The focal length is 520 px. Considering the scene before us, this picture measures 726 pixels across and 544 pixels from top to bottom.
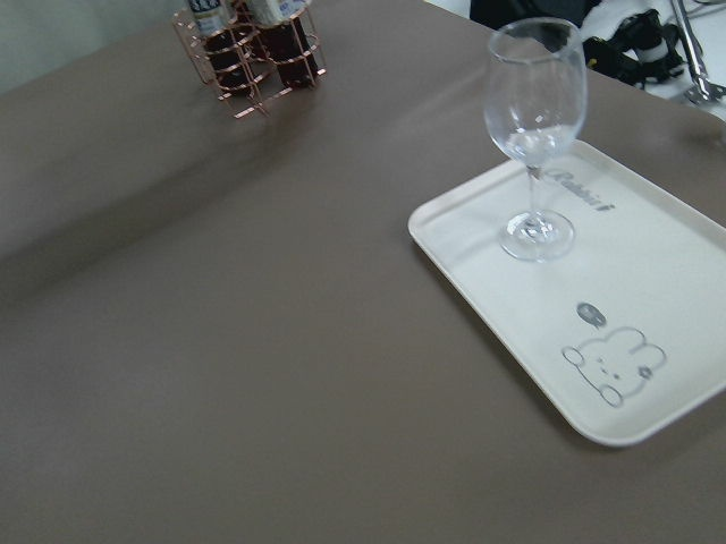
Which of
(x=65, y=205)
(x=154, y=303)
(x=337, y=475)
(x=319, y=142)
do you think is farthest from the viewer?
(x=65, y=205)

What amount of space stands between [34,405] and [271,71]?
64.5cm

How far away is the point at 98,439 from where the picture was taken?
18.89 inches

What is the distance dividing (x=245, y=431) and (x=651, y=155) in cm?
48.9

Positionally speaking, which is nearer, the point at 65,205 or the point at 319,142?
the point at 319,142

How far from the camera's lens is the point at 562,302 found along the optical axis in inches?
17.92

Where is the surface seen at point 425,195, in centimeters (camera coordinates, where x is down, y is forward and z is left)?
(-8.5, 59.7, -7.0)

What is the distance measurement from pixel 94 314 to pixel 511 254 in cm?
46.4

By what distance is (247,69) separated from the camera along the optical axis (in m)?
0.844

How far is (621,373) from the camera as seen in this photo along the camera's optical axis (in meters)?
0.399

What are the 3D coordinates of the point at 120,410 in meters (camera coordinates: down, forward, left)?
(0.133, 0.495, 0.230)

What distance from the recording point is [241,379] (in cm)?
48.6

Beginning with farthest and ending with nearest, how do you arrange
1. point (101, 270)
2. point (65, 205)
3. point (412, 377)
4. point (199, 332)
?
point (65, 205) → point (101, 270) → point (199, 332) → point (412, 377)

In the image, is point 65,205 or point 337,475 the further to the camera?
point 65,205

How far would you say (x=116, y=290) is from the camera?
0.619m

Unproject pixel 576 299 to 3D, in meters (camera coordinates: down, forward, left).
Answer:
(0.025, 0.453, -0.184)

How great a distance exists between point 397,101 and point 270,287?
35.5cm

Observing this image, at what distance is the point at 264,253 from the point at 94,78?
0.803 meters

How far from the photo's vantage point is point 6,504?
0.456m

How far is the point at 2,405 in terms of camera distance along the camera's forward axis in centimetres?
53.8

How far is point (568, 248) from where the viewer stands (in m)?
0.493

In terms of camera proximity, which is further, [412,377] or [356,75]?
[356,75]

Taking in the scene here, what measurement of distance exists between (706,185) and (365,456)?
41.0 cm
